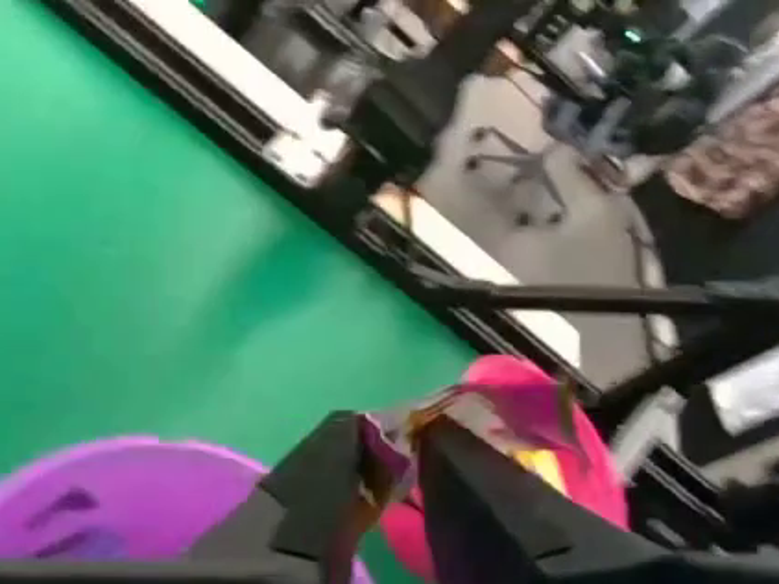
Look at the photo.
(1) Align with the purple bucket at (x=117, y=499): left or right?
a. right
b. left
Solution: b
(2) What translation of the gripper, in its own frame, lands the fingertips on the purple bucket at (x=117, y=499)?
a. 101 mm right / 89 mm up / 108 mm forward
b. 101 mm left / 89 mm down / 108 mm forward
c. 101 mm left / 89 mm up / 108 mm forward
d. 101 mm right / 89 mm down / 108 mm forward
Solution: b
